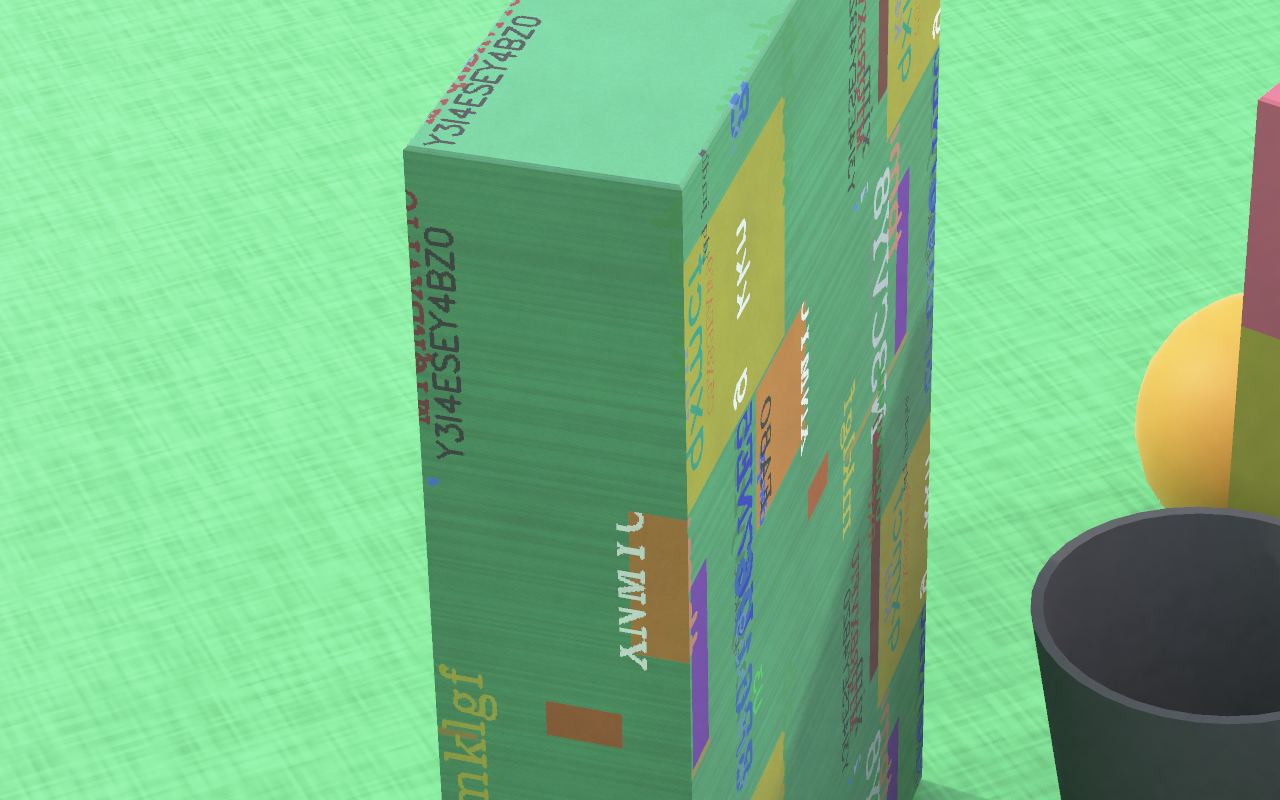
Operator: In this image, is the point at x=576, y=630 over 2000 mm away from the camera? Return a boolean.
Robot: False
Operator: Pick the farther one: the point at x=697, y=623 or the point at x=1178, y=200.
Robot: point at x=1178, y=200
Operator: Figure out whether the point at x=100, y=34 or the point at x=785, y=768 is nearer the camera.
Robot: point at x=785, y=768
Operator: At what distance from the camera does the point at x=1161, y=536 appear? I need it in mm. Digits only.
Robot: 1015
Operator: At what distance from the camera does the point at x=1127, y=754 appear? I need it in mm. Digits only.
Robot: 960
